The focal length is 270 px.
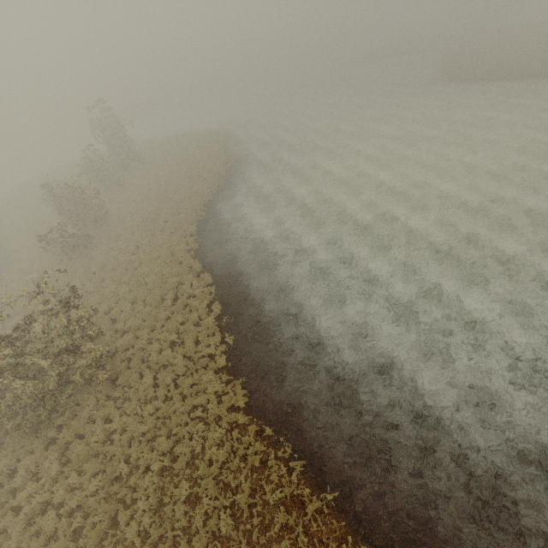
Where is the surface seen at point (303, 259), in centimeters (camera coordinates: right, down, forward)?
(190, -91, 1764)

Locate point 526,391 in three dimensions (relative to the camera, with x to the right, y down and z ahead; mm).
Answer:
(9361, 4371, 10172)

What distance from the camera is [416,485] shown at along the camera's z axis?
877 centimetres

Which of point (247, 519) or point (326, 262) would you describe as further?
point (326, 262)

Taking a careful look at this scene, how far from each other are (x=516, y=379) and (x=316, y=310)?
840 cm

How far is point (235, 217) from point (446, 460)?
775 inches

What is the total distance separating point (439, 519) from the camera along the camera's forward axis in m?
8.12

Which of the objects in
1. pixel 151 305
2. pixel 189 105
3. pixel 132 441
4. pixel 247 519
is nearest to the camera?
pixel 247 519

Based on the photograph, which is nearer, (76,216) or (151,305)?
(151,305)

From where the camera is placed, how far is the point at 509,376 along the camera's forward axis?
34.9 ft

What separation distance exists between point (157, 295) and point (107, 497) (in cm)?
990

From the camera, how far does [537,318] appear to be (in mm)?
12156

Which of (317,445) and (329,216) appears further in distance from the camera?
(329,216)

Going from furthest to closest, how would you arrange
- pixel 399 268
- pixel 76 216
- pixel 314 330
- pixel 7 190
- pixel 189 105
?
pixel 189 105 > pixel 7 190 > pixel 76 216 > pixel 399 268 > pixel 314 330

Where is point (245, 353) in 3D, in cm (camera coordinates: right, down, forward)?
(-140, 386, 1335)

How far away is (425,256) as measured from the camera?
16094 millimetres

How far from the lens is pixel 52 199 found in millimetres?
22875

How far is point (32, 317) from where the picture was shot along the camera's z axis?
11.2 m

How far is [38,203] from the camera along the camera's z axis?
3338 cm
